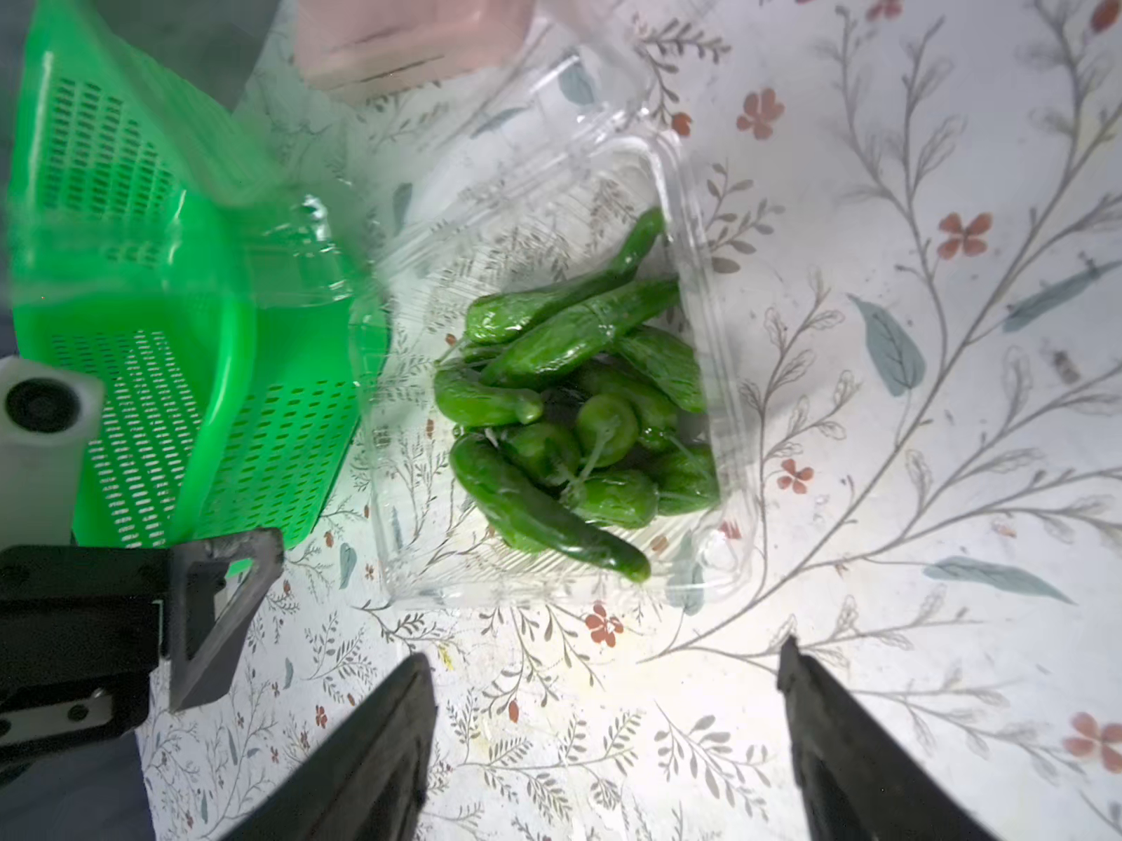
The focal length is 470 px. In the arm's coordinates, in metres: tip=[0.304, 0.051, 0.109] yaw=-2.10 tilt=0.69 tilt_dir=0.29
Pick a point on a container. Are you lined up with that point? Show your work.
Container: pixel (553, 167)
Going straight down, the gripper lands at: (753, 552)
Error right in the picture ≈ -0.096 m
Error up in the picture ≈ 0.158 m
Picture right, in the arm's axes = (cos(yaw), sin(yaw)) = (cos(-2.10), sin(-2.10)) = (-0.505, -0.863)
Picture up, in the arm's axes = (-sin(yaw), cos(yaw)) = (0.863, -0.505)
Move = error right × picture right + error up × picture up = -0.096 × (-0.505, -0.863) + 0.158 × (0.863, -0.505) = (0.185, 0.003) m
Target = tip + move = (0.304, 0.051) + (0.185, 0.003) = (0.489, 0.054) m
Distance to move = √(0.185² + 0.003²) = 0.185 m
Lined up (within 0.02 m)? 0.185 ≥ 0.02, so no
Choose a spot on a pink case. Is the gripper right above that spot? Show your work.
Pink case: pixel (371, 48)
Going straight down, the gripper lands at: (753, 552)
Error right in the picture ≈ -0.190 m
Error up in the picture ≈ 0.225 m
Picture right, in the arm's axes = (cos(yaw), sin(yaw)) = (cos(-2.10), sin(-2.10)) = (-0.505, -0.863)
Picture up, in the arm's axes = (-sin(yaw), cos(yaw)) = (0.863, -0.505)
Move = error right × picture right + error up × picture up = -0.190 × (-0.505, -0.863) + 0.225 × (0.863, -0.505) = (0.290, 0.050) m
Target = tip + move = (0.304, 0.051) + (0.290, 0.050) = (0.594, 0.101) m
Distance to move = √(0.290² + 0.050²) = 0.294 m
Lined up (within 0.02 m)? 0.294 ≥ 0.02, so no
